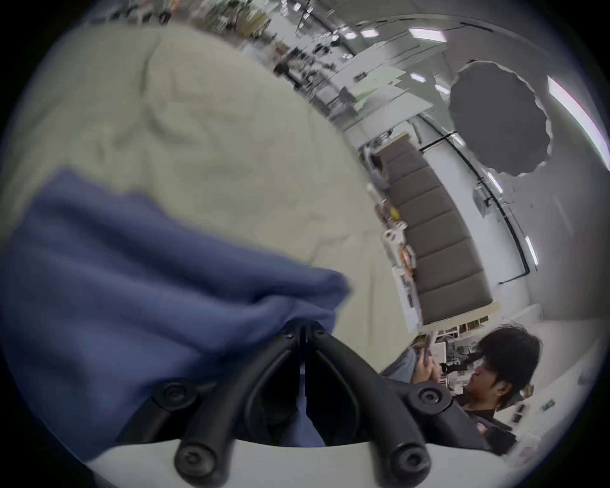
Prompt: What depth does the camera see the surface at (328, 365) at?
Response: 0.067 m

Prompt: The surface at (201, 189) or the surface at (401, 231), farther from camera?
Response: the surface at (401, 231)

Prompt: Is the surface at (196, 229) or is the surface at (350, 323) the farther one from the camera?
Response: the surface at (350, 323)

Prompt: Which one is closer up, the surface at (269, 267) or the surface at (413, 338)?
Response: the surface at (269, 267)

